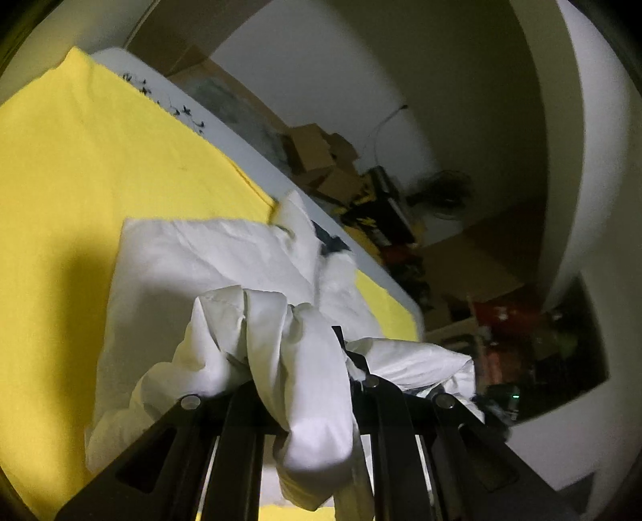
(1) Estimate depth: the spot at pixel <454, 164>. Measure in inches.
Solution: Somewhere near 72.0 inches.
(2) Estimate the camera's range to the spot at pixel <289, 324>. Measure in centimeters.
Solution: The spot at pixel <289, 324> sits about 8.6 centimeters away.
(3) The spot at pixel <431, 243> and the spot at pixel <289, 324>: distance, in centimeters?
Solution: About 303.9 centimeters.
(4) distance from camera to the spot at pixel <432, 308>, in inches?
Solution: 91.7 inches.
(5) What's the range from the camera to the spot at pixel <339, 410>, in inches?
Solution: Depth: 2.6 inches.
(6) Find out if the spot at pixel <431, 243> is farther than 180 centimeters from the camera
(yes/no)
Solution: Yes
